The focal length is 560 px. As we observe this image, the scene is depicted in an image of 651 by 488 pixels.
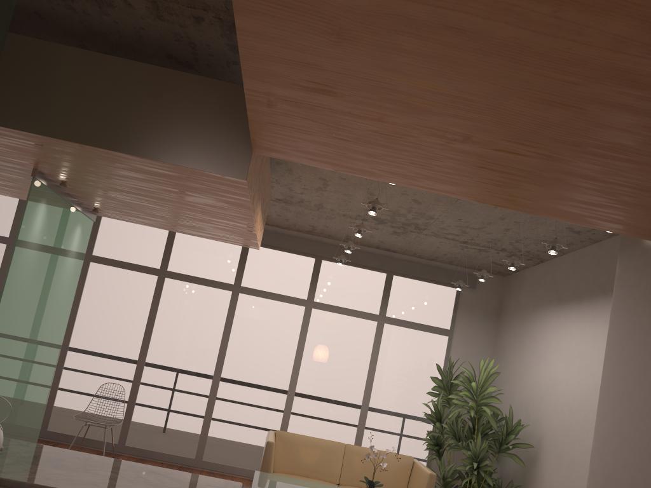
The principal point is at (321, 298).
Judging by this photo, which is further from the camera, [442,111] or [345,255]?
[345,255]

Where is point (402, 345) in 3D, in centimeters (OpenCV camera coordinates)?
(111, 65, 775)

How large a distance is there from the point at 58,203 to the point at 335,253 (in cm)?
399

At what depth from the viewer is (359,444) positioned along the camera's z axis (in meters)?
7.56

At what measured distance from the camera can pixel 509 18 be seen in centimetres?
174

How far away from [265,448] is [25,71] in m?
3.89

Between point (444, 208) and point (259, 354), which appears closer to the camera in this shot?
point (444, 208)

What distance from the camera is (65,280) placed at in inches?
196

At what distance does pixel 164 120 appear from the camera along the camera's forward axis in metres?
3.34

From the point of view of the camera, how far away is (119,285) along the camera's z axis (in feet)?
24.8

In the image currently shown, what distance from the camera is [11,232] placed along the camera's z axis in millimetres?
7519

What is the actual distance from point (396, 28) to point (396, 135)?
0.84 m

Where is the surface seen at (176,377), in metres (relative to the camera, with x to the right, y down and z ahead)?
(-1.93, 1.06, 7.48)

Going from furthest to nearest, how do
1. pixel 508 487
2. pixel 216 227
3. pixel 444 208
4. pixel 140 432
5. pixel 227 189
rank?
pixel 140 432, pixel 508 487, pixel 444 208, pixel 216 227, pixel 227 189

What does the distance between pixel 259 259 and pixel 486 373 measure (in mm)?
3383

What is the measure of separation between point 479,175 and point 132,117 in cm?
203

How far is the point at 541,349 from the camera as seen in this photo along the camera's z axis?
6.39 meters

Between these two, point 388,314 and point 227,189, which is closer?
point 227,189

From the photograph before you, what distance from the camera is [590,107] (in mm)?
2141

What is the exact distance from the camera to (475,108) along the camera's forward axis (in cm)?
232

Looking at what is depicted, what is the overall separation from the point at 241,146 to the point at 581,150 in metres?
1.86

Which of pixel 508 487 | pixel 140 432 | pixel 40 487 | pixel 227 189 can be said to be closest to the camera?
pixel 40 487

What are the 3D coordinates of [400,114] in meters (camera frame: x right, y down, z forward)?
(0.36, -0.82, 2.51)
